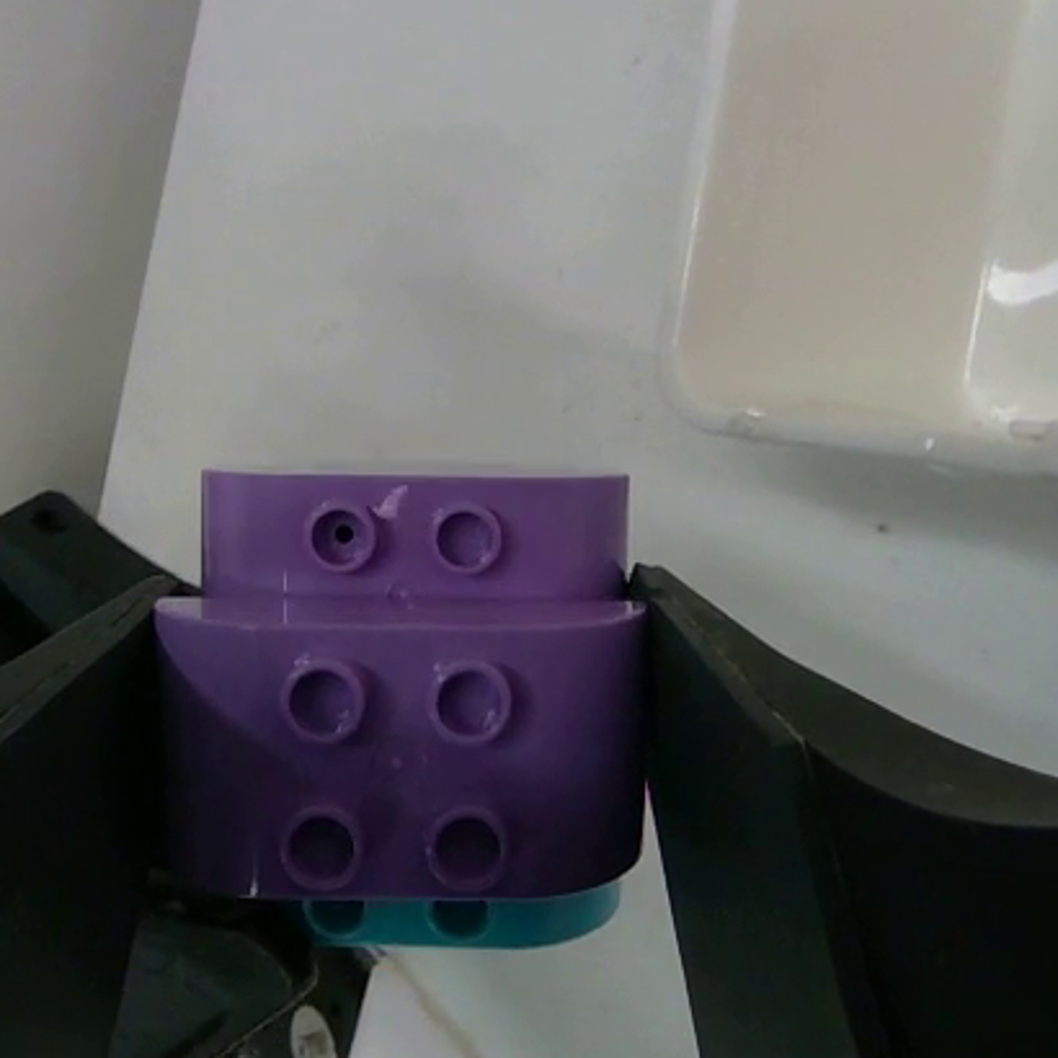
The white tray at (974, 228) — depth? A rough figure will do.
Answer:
23 centimeters, roughly.
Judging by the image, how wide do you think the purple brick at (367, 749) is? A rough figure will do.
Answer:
Around 3 centimeters across.
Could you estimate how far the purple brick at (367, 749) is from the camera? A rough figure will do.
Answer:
11 centimeters, roughly.
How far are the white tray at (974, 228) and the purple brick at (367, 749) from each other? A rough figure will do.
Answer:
Looks like 19 centimeters.
